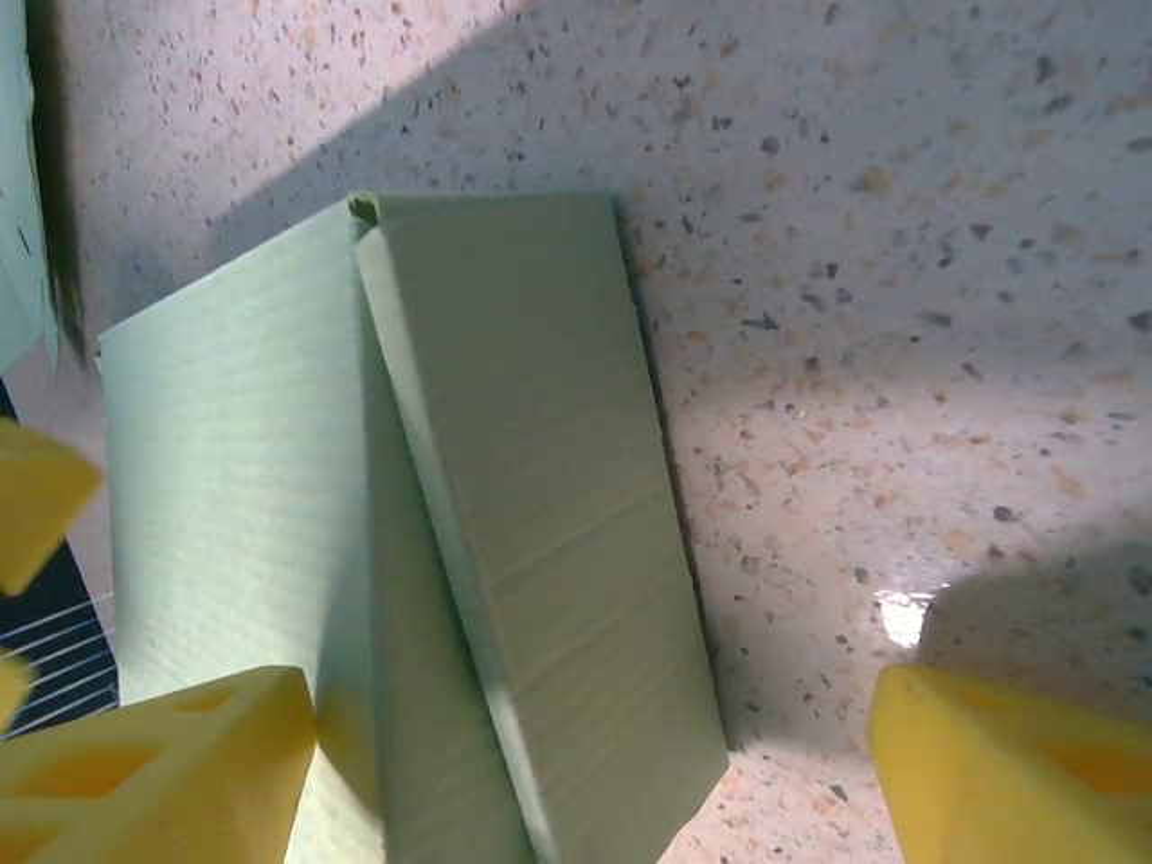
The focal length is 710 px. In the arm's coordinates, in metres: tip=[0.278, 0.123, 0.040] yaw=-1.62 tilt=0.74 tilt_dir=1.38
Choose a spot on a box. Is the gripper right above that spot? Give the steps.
Box: at (531, 522)
Going straight down, the gripper lands at: (589, 701)
Offset right in the picture ≈ -0.011 m
Offset up in the picture ≈ 0.022 m
Picture right, in the arm's axes = (cos(yaw), sin(yaw)) = (cos(-1.62), sin(-1.62)) = (-0.049, -0.999)
Picture up, in the arm's axes = (-sin(yaw), cos(yaw)) = (0.999, -0.049)
Move = offset right · picture right + offset up · picture up = -0.011 · (-0.049, -0.999) + 0.022 · (0.999, -0.049) = (0.023, 0.010) m
Target = tip + move = (0.278, 0.123) + (0.023, 0.010) = (0.301, 0.133) m
Distance to move = √(0.023² + 0.010²) = 0.025 m
Lined up (within 0.02 m)? 0.025 ≥ 0.02, so no
